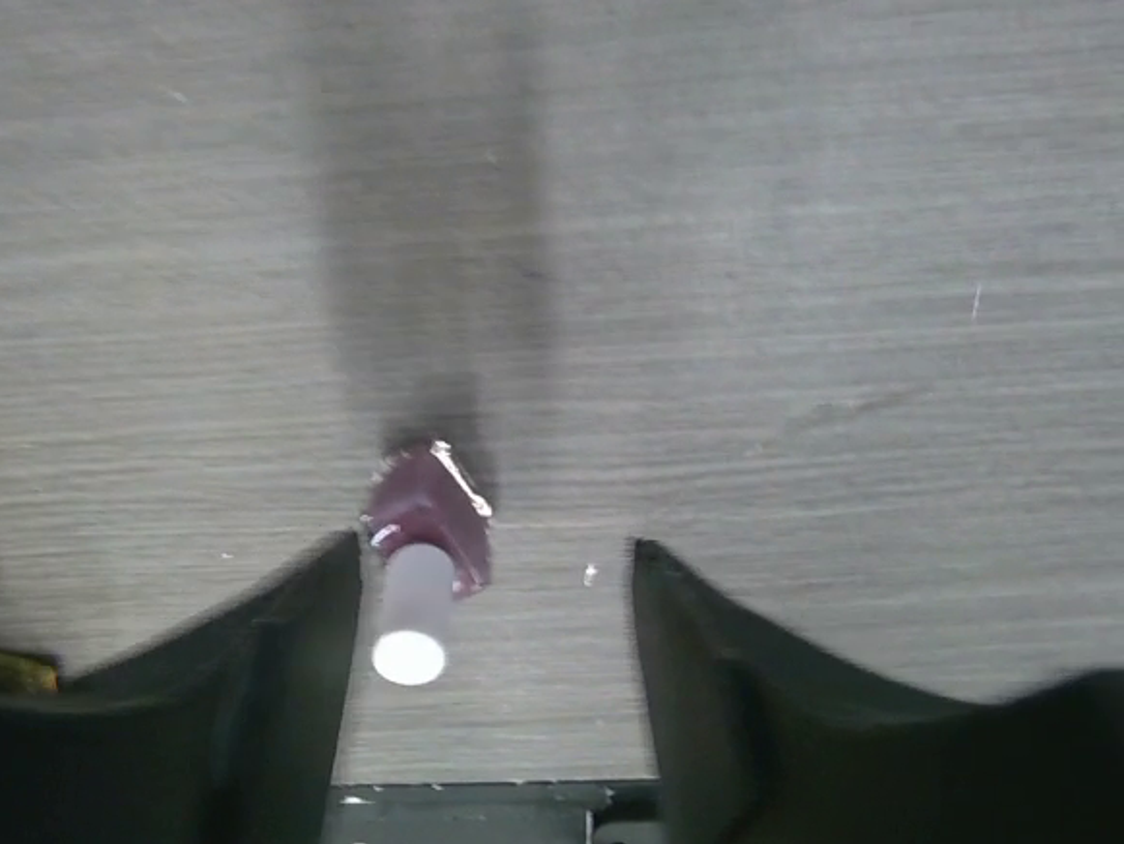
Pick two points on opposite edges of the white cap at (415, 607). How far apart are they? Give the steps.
True size ≈ 3.3 cm
Opposite edges: (405, 683), (424, 545)
Size in pixels = sqrt((424 - 405)^2 + (683 - 545)^2) = 139 px
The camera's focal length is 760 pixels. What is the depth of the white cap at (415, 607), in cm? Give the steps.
Distance from the camera = focal length * true size / size in pixels = 760 * 3.3 / 139 = 18.0 cm
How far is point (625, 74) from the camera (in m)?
0.16
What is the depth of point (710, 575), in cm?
23.0
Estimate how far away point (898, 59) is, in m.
0.16
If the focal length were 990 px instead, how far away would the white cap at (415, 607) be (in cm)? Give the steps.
Distance from the camera = focal length * true size / size in pixels = 990 * 3.3 / 139 = 23.5 cm
